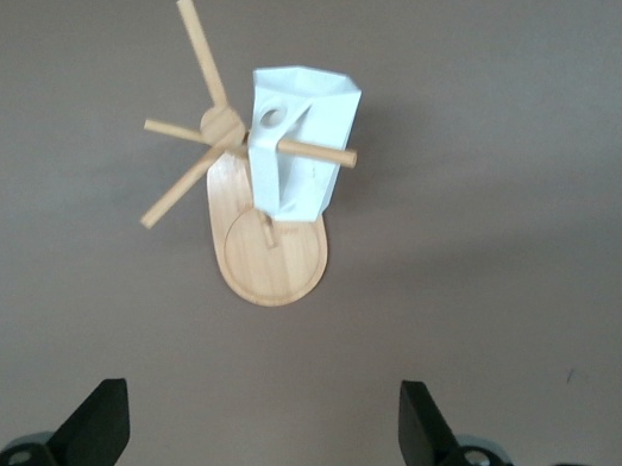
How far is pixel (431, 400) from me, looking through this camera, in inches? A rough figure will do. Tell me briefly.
The camera is separated from pixel (431, 400) by 5 inches.
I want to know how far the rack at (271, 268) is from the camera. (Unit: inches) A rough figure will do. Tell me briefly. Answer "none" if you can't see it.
The rack at (271, 268) has a depth from the camera of 22 inches.
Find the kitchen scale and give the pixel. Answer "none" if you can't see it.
none
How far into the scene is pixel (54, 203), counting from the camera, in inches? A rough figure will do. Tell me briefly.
Pixel (54, 203) is at a depth of 22 inches.
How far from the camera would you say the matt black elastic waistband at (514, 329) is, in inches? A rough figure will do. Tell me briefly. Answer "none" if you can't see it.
none
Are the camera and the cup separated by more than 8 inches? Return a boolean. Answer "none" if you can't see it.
true
